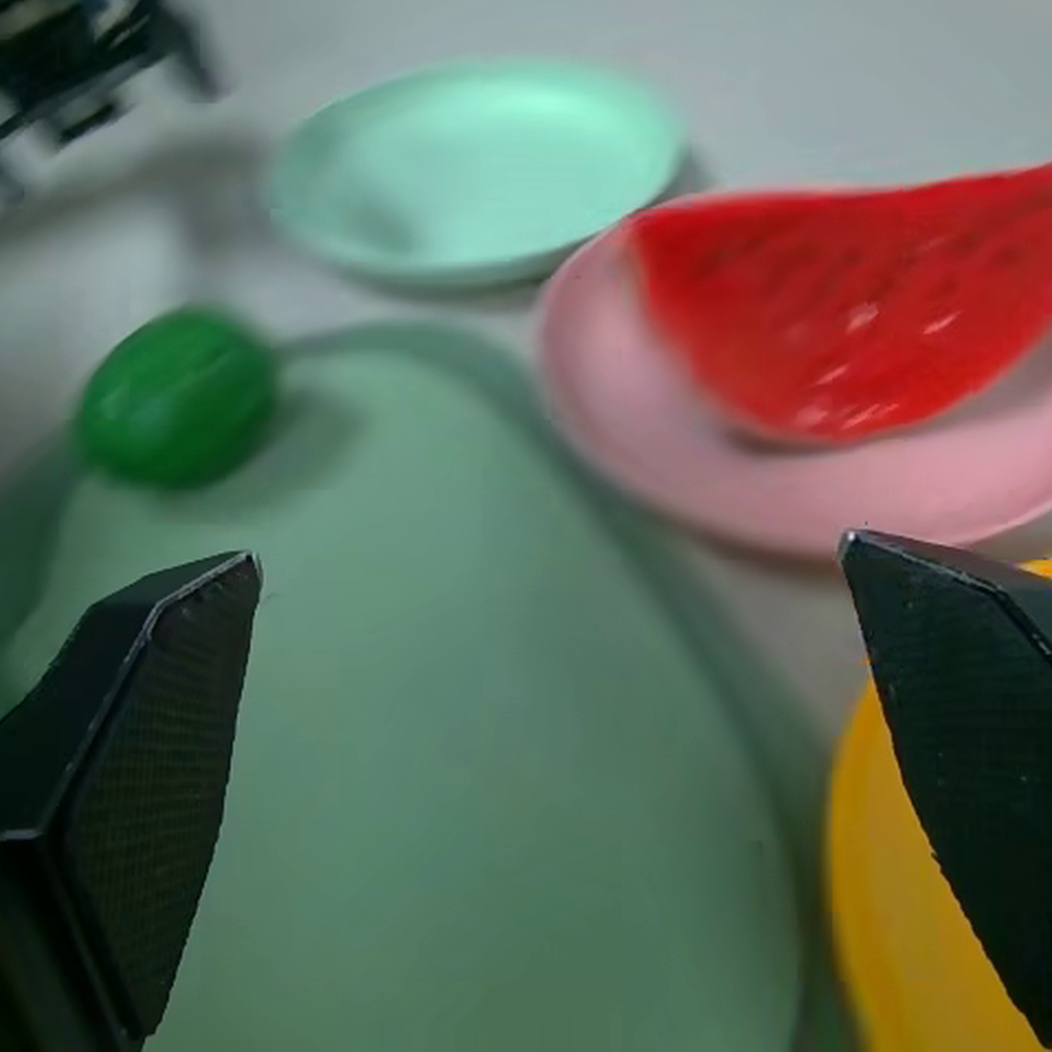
If a vertical line is drawn on the image halfway between the watermelon wedge @ [829, 317] and the green fruit @ [176, 405], is the green fruit @ [176, 405] to its left or right?
A. left
B. right
Answer: A
Which has fewer pixel columns between it and the image's right edge: the watermelon wedge @ [829, 317] or the green fruit @ [176, 405]?
A. the watermelon wedge
B. the green fruit
Answer: A
